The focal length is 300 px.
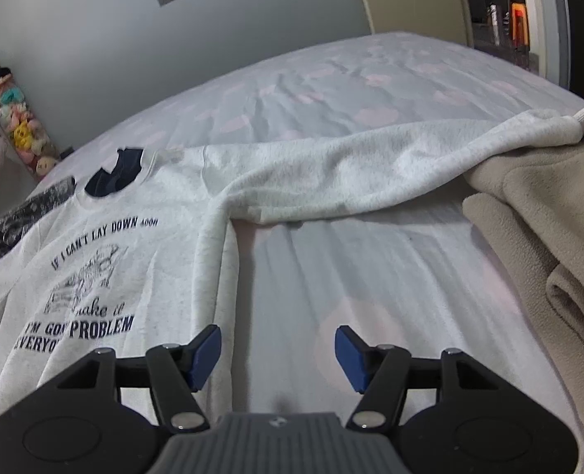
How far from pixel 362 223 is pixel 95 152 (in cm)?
100.0

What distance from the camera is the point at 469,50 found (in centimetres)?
67.8

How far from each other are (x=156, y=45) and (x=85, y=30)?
543 mm

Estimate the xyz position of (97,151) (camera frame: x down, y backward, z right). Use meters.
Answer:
(-0.316, -0.902, -0.680)

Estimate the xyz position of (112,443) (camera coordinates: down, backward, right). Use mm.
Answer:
(39, -41, -34)

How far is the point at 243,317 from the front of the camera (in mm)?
248

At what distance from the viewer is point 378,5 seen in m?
1.439

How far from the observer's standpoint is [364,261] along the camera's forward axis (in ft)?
0.841

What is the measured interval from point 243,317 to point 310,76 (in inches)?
25.89

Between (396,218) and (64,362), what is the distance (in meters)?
0.376

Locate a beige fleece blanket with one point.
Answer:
(552, 244)

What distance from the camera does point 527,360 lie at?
0.152 metres

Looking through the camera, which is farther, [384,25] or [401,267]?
[384,25]

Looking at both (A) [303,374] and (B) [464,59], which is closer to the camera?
(A) [303,374]

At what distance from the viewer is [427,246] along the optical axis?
0.817 feet

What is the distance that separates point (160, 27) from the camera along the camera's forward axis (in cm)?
145.3

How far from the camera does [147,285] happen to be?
30.7 centimetres
